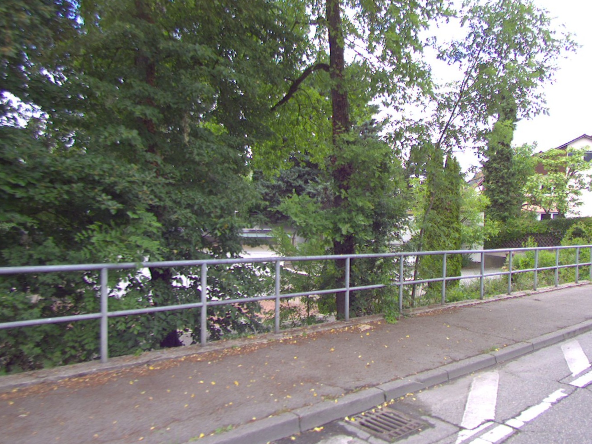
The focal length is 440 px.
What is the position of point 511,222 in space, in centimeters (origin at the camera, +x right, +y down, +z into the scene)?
(1481, 2, 3023)

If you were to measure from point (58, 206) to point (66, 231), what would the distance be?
1.02 ft

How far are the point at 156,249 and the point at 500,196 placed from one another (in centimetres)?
2973

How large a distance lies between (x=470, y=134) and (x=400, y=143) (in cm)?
262

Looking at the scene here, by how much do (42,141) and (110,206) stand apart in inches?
42.3

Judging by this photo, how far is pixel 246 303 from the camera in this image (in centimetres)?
1862

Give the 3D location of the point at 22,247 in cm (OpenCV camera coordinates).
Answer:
(-280, 25, 449)

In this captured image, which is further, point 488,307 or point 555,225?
point 555,225

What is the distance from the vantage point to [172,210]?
5.80 m

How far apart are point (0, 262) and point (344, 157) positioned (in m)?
4.69

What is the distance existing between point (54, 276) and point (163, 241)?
1.25 metres

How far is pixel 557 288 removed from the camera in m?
10.4

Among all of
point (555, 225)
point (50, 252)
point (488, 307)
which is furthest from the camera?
point (555, 225)

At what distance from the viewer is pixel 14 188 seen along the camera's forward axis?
412cm

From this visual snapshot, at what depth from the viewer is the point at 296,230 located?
6.89m

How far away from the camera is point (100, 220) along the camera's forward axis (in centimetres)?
522

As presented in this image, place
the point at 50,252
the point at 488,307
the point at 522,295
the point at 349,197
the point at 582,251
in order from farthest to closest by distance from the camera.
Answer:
the point at 582,251, the point at 522,295, the point at 488,307, the point at 349,197, the point at 50,252

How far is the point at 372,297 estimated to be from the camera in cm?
840

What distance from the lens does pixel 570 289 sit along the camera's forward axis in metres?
10.4

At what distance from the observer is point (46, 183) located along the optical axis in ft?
14.2

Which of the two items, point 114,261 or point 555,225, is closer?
point 114,261

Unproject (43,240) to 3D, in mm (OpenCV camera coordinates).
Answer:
(-2749, 190, 4773)
